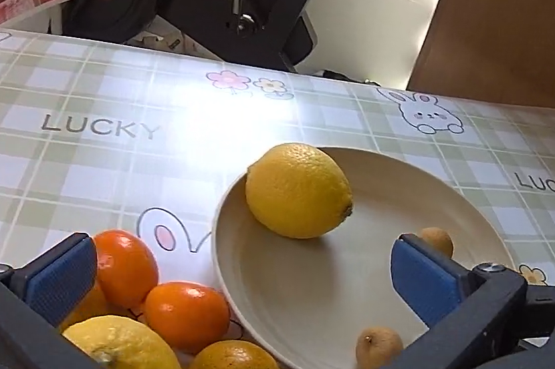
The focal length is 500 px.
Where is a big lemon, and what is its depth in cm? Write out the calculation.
Location: (297, 191)
Endpoints: (264, 155), (330, 230)
Apparent span = √((330 - 264)² + (230 - 155)²) = 100 px
Physical span ≈ 5.8 cm
Distance = focal length × physical span / apparent span = 500 × 5.8 / 100 = 29.0 cm
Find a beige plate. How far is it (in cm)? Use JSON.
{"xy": [305, 299], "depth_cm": 26.5}
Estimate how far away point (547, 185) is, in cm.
40.9
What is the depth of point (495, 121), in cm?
49.3
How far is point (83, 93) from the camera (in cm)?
39.8
